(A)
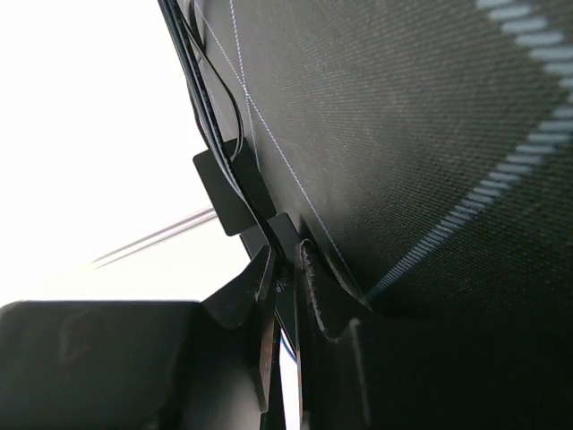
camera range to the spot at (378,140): 6.9 centimetres
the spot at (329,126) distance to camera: 8.9 centimetres
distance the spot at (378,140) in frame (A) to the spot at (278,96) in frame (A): 5.9 centimetres
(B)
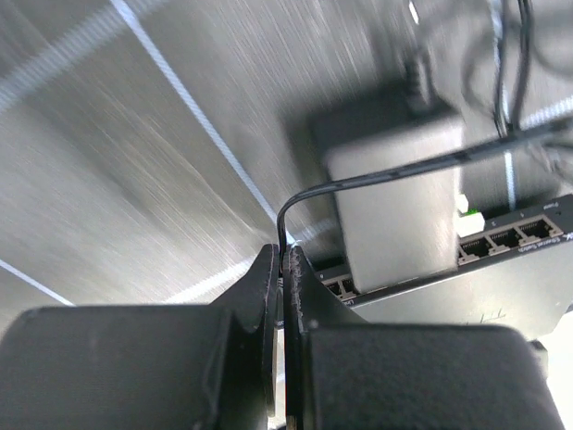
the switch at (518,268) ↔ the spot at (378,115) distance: 11.2 centimetres
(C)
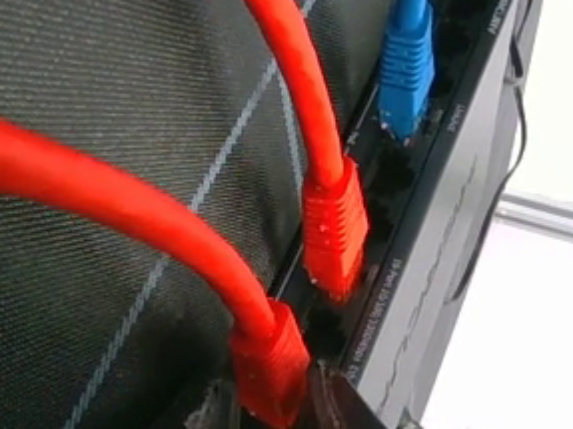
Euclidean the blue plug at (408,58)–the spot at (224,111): 5.4 centimetres
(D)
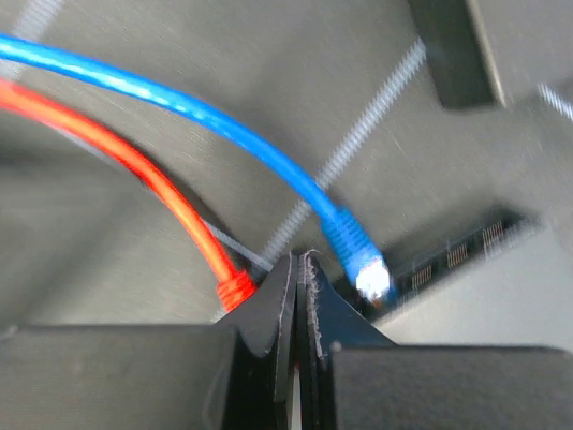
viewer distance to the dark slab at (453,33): 11.4 centimetres
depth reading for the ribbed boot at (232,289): 14.3 centimetres
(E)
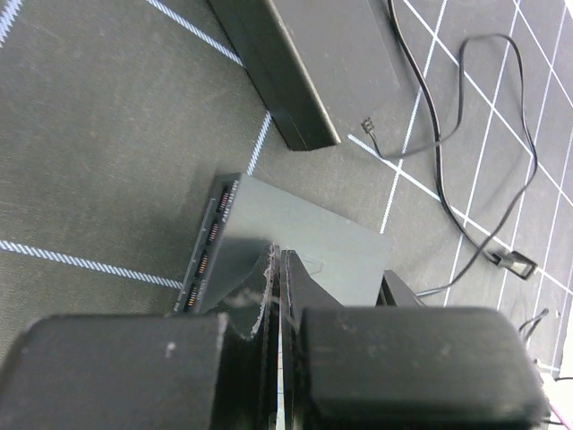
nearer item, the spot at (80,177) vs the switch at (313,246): the spot at (80,177)
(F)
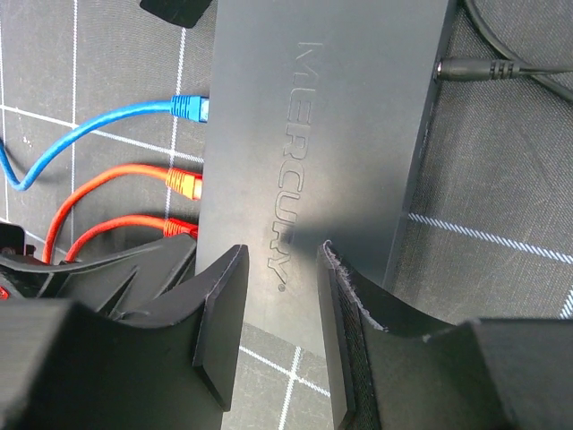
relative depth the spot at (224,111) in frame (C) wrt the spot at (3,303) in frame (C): 4.0 centimetres
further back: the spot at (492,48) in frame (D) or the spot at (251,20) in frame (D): the spot at (251,20) in frame (D)
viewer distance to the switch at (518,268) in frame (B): 17.4 centimetres
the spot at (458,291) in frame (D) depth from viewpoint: 13.7 centimetres
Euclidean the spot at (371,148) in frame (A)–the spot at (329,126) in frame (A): 1.9 centimetres
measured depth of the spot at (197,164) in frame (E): 15.8 centimetres
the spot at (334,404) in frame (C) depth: 12.0 centimetres
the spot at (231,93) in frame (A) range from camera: 19.9 centimetres
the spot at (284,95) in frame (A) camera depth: 11.2 centimetres
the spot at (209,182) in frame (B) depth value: 14.2 centimetres
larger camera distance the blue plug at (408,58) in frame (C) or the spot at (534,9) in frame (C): the spot at (534,9) in frame (C)
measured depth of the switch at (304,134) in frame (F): 14.7 centimetres
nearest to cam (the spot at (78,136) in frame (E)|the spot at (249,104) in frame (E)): the spot at (78,136) in frame (E)
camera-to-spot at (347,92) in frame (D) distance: 14.0 centimetres
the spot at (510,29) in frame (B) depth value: 12.5 centimetres
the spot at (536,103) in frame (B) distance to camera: 14.6 centimetres
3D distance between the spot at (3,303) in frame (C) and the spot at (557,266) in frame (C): 77.3 centimetres
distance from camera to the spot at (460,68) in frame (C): 19.8 centimetres
